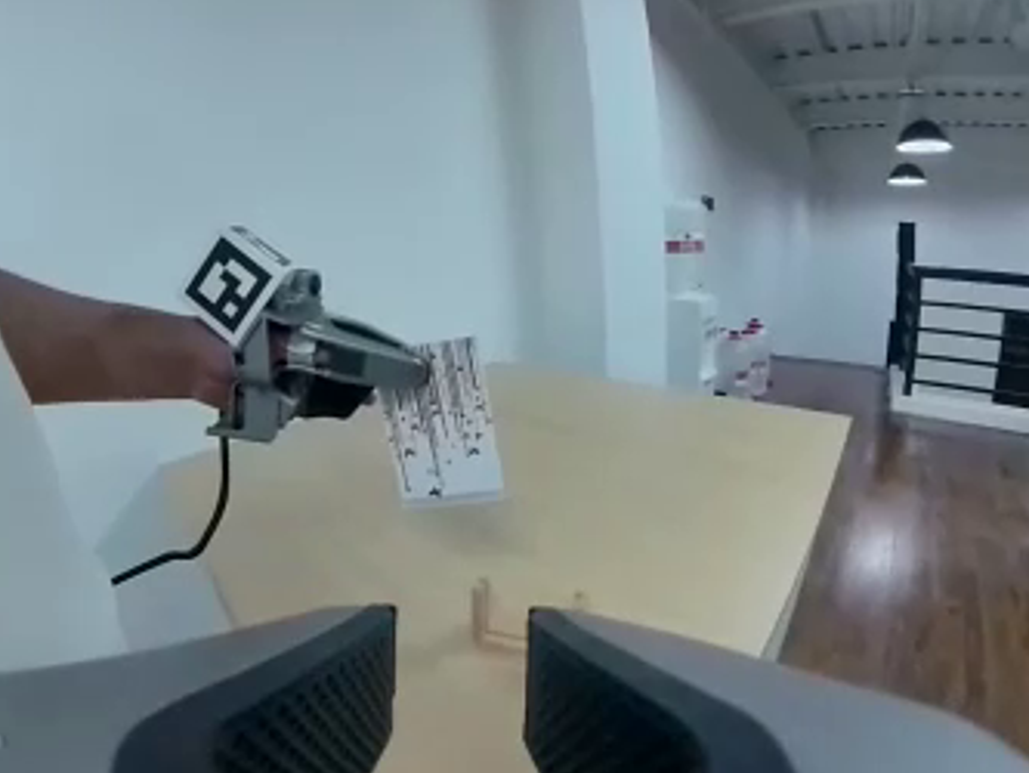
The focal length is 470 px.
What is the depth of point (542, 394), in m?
1.09
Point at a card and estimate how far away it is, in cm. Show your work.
Position in the image: (446, 422)
Endpoints: (423, 344), (454, 502)
Span in pixels = sqrt((454 - 423)^2 + (502 - 344)^2) = 161 px
Physical span ≈ 12.7 cm
Distance = focal length * physical span / span in pixels = 470 * 12.7 / 161 = 37.1 cm
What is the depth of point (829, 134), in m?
4.00
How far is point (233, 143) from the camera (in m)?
0.87
